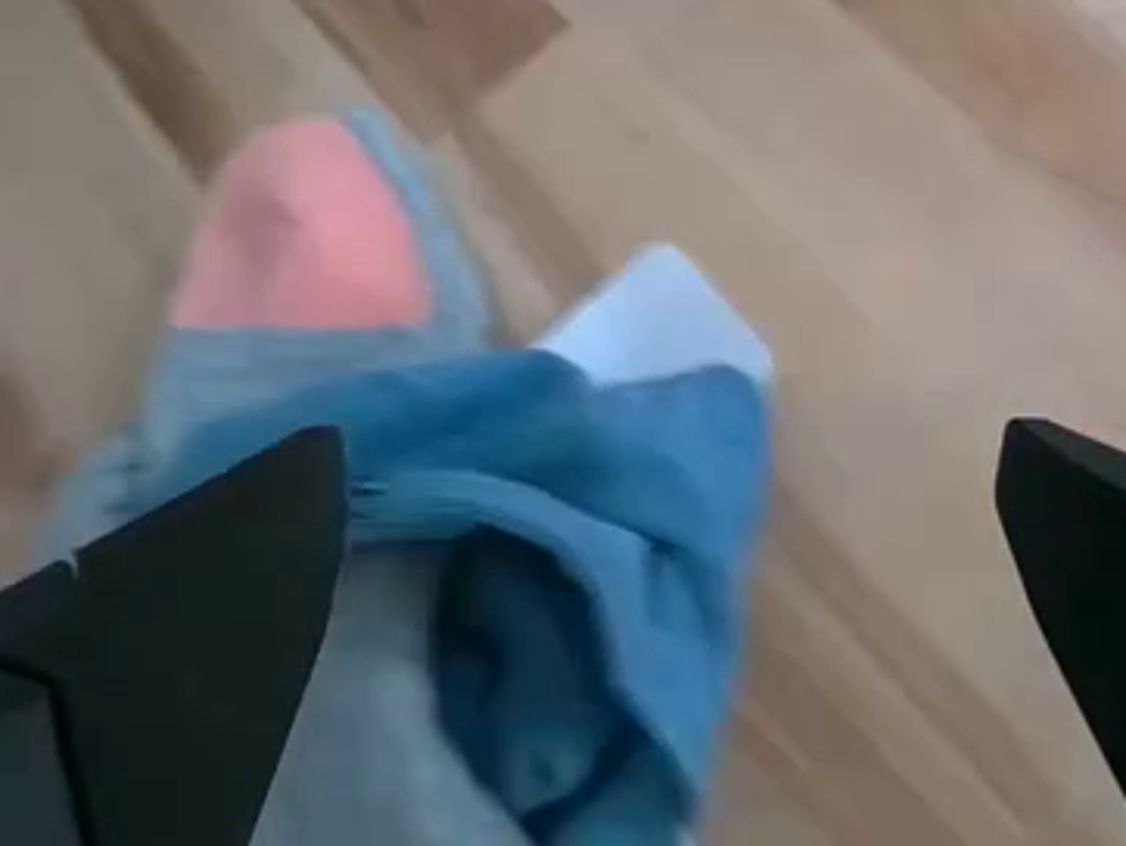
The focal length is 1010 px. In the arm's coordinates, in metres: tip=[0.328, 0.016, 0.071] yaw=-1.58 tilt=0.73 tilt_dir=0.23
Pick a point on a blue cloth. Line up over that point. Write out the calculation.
Blue cloth: at (586, 486)
Where the gripper would land: (738, 518)
Gap right in the image: about -0.022 m
Gap up in the image: about 0.004 m
Image right, in the arm's axes = (cos(yaw), sin(yaw)) = (cos(-1.58), sin(-1.58)) = (-0.009, -1.000)
Image up, in the arm's axes = (-sin(yaw), cos(yaw)) = (1.000, -0.009)
Move = gap right * image right + gap up * image up = -0.022 * (-0.009, -1.000) + 0.004 * (1.000, -0.009) = (0.004, 0.022) m
New position = tip + move = (0.328, 0.016) + (0.004, 0.022) = (0.332, 0.038) m
Distance to move = sqrt(0.004^2 + 0.022^2) = 0.022 m
Already lined up (within 0.02 m)? 0.022 >= 0.02, so no
